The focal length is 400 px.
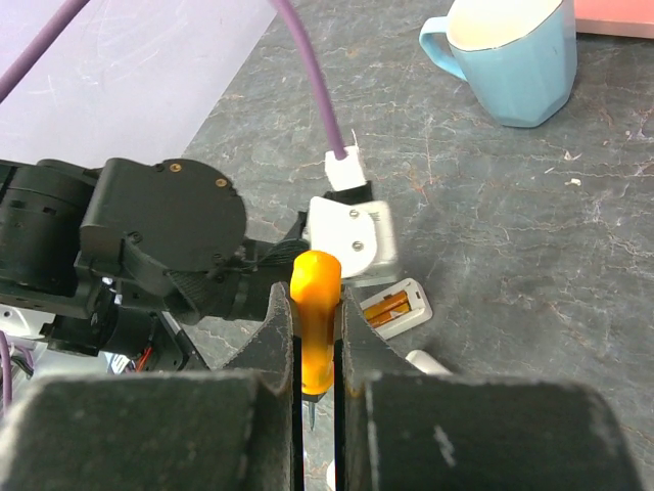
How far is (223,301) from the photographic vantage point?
250mm

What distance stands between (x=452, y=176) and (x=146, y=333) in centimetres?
42.5

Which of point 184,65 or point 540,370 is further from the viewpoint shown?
point 184,65

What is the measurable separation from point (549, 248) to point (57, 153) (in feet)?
2.40

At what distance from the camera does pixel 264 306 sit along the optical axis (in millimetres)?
260

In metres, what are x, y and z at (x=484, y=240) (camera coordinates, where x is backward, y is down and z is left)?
(-0.337, -0.004, -0.135)

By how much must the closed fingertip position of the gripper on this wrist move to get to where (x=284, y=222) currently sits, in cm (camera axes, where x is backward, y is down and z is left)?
(-34.1, -4.7, 4.8)

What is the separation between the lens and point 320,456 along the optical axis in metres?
0.35

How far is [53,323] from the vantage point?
0.42 metres

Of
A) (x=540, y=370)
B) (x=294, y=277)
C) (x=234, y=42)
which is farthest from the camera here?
(x=234, y=42)

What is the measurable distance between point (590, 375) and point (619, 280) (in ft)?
0.23

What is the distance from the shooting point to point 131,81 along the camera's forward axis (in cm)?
68.4

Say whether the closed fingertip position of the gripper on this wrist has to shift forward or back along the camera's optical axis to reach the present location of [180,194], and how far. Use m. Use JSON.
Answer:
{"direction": "forward", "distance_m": 0.029}

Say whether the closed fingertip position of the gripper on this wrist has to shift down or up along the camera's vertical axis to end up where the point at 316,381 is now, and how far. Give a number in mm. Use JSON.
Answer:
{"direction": "down", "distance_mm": 32}

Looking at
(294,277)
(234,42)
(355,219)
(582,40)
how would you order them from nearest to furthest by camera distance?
(294,277) < (355,219) < (582,40) < (234,42)

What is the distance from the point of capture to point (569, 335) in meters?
0.28

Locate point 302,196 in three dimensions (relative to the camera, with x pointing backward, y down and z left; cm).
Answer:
(-48.8, -6.0, 2.7)

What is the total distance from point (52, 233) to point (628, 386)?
0.35 m

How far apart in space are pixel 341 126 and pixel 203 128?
0.32m

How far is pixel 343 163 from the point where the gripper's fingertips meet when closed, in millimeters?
91

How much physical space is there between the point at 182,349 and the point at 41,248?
1.060 ft

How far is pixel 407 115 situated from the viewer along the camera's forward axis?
0.44m

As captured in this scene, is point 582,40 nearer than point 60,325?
Yes

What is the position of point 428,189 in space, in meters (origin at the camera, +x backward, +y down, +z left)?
(-0.389, -0.055, -0.101)

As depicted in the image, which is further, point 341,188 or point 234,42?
point 234,42

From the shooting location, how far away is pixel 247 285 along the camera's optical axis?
252mm

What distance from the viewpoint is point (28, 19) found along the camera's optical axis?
0.57 meters
